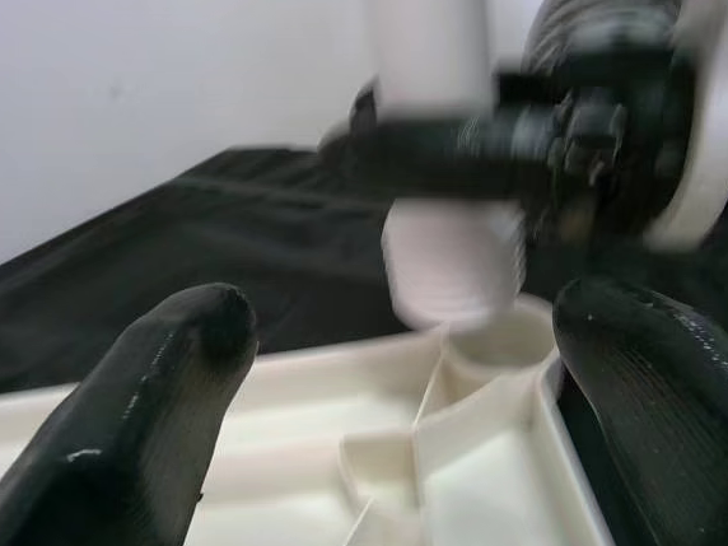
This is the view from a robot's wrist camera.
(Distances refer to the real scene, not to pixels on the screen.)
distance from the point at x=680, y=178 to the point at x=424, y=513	14cm
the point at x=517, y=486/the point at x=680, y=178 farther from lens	the point at x=517, y=486
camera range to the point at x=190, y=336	7cm
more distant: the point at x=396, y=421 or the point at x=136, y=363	the point at x=396, y=421
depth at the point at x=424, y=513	19cm
